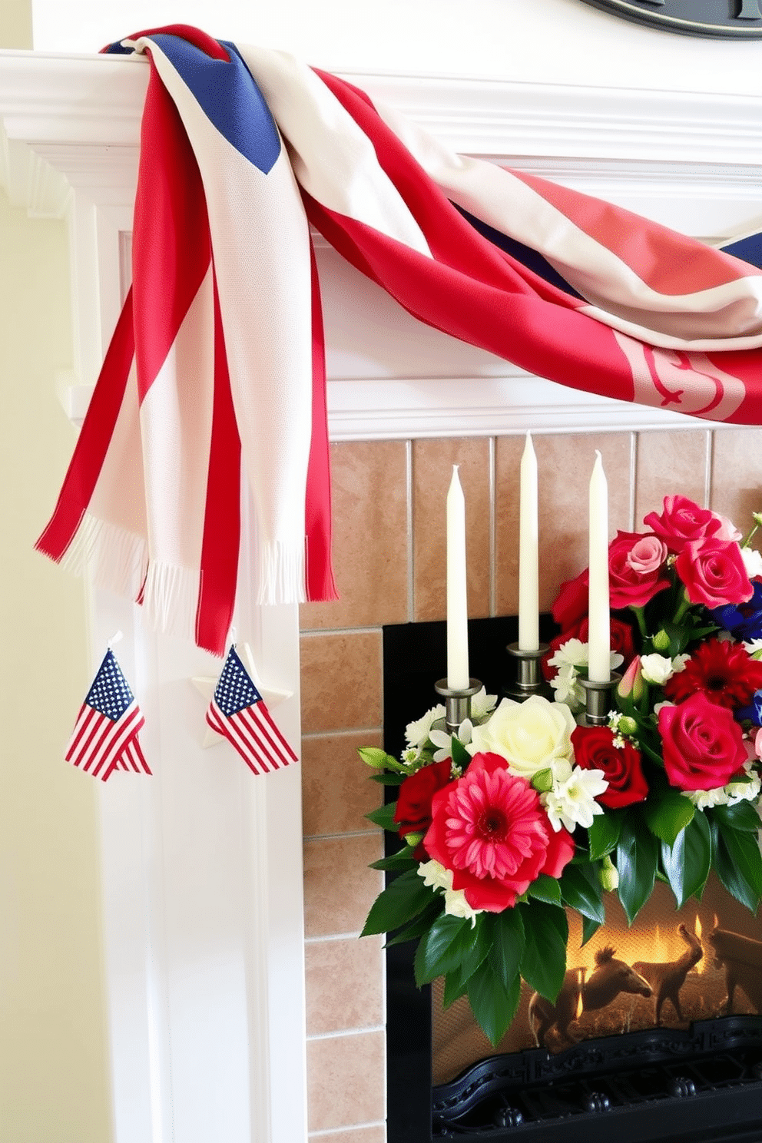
How far is it from the cream taper candle at pixel <599, 578> over to the flag with stars at pixel <246, 719>? [meters] Digits only.
Answer: 0.36
Estimate depth: the cream taper candle at pixel <599, 578>. [meters] Digits only.
Answer: 1.44
need distance point <98, 252> to the beige tile at pixel <366, 536>
[meters] Digits only.
Answer: 0.38
In this picture, how far from the camera is the beige tile at pixel <366, 536>? [meters] Digits only.
Answer: 1.54
What's the camera depth reading for the flag with stars at pixel <246, 719>? [meters] Digits only.
Answer: 1.46
What distance is there between point <13, 84> and point <434, 112>? [meters] Digits only.
Answer: 0.39
How far from the camera would you say point <434, 112> is? [meters] Digits only.
Answer: 1.45
Estimate the distance from the camera to point <177, 738>. [meters] Digits only.
Answer: 1.50
